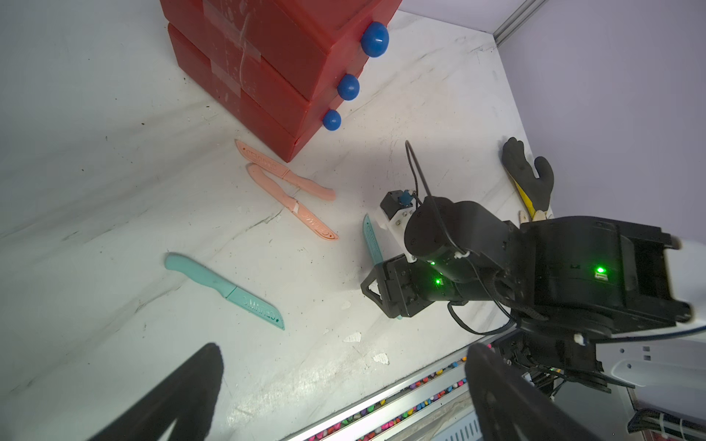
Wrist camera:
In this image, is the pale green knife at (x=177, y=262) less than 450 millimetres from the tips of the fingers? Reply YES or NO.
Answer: YES
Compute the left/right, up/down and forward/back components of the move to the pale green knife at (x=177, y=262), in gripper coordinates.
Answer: left by 215 millimetres; down by 101 millimetres; forward by 194 millimetres
